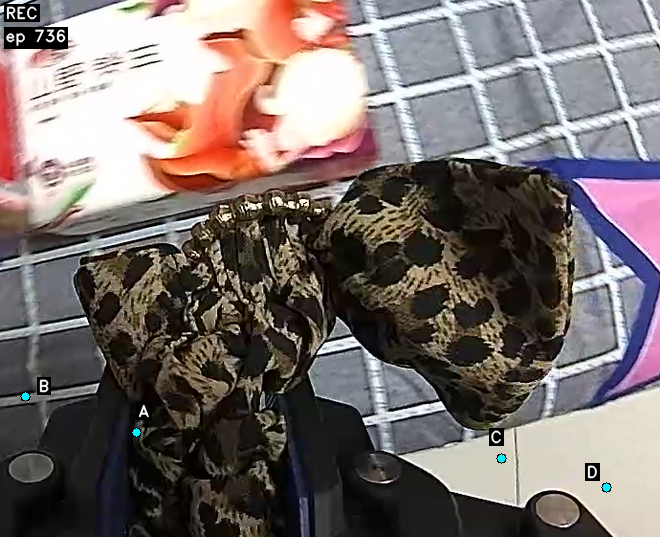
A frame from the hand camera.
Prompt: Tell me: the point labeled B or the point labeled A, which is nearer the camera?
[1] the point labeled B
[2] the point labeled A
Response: 2

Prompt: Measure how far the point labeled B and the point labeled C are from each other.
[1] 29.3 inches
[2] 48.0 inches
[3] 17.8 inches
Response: 1

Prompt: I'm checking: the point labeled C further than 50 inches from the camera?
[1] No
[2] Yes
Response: 1

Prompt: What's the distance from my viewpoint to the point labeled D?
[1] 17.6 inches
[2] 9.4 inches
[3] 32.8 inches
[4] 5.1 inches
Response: 3

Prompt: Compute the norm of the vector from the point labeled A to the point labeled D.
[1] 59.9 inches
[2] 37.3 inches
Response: 2

